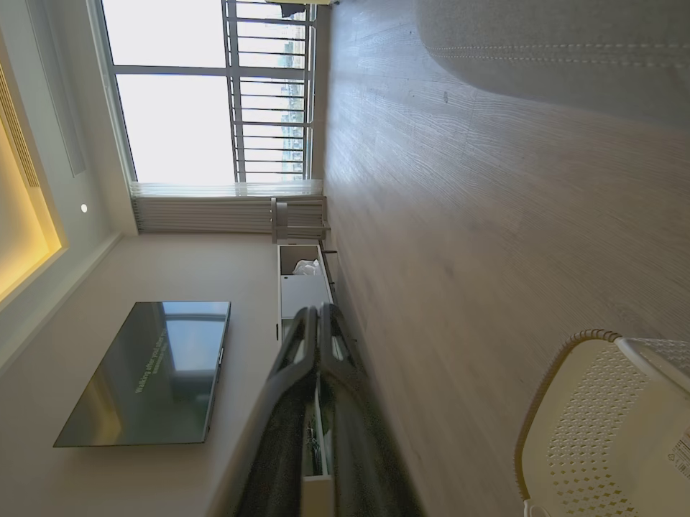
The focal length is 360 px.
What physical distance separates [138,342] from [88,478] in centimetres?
85.4

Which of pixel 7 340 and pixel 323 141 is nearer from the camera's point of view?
pixel 7 340

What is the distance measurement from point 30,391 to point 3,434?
28.9cm

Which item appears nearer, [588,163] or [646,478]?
[646,478]

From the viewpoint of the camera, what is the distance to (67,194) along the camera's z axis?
3094 mm

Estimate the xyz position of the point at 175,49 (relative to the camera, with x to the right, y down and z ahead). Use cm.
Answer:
(-157.7, -195.7, 317.6)

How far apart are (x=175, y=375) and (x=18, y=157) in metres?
2.329

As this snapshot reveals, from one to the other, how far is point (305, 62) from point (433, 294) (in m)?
3.035

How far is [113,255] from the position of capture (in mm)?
3375

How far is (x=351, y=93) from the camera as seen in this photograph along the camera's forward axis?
231.8cm

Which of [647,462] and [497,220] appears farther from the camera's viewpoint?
[497,220]

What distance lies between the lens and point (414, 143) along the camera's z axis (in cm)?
128.5

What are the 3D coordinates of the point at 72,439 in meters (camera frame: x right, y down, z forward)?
(-1.412, 0.941, 1.708)

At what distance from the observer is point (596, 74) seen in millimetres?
171

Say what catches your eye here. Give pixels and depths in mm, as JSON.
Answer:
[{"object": "basket", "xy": [590, 424], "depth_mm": 492}]

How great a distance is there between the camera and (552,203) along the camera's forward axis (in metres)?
0.660

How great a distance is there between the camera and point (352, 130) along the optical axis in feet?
7.548

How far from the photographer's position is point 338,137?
277.8 centimetres
